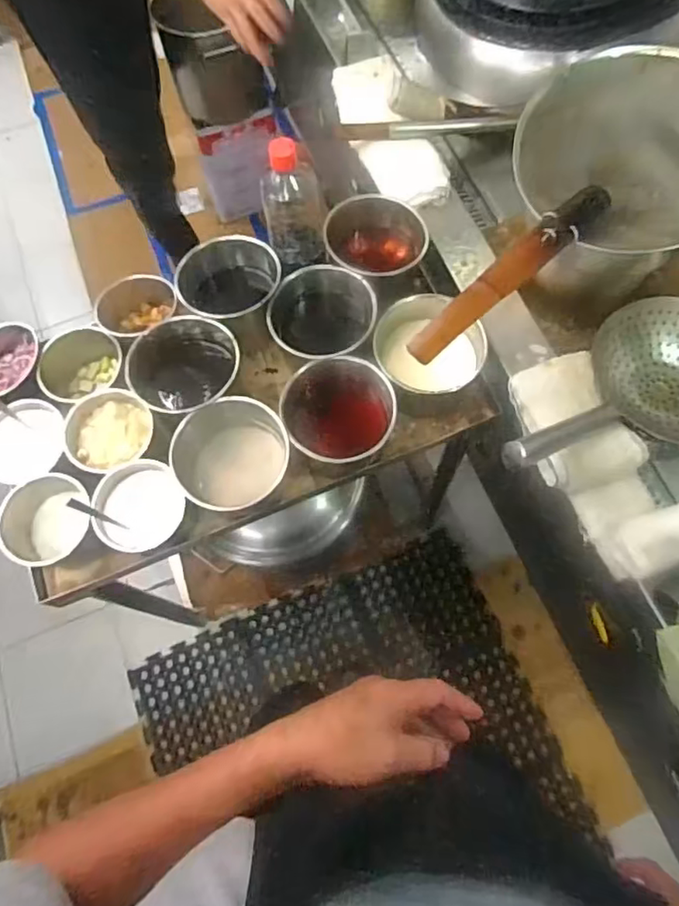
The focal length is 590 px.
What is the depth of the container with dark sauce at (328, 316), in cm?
85.9
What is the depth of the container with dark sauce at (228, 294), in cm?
88.4
